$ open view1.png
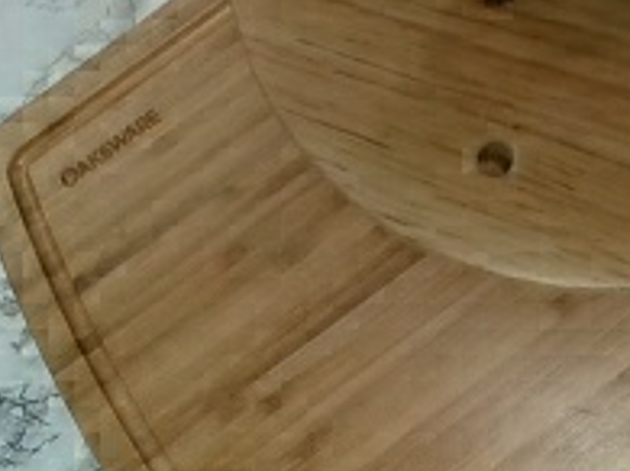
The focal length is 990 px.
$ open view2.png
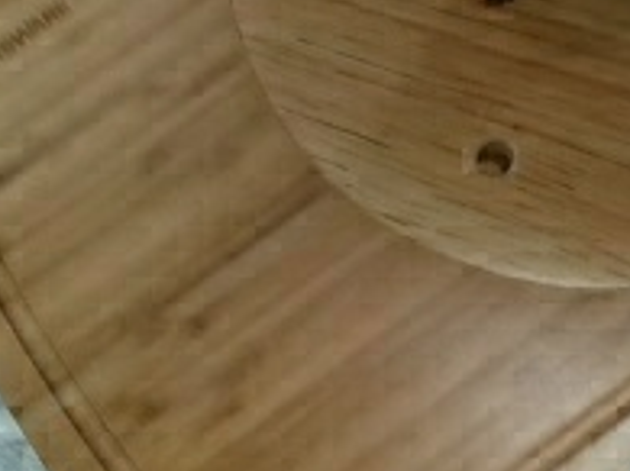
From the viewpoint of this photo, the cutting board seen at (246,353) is 346 millimeters away.
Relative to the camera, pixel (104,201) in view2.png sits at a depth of 364 millimeters.
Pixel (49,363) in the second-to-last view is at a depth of 426 millimeters.
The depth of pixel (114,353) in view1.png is 419 millimeters.
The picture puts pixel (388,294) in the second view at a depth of 339 millimeters.
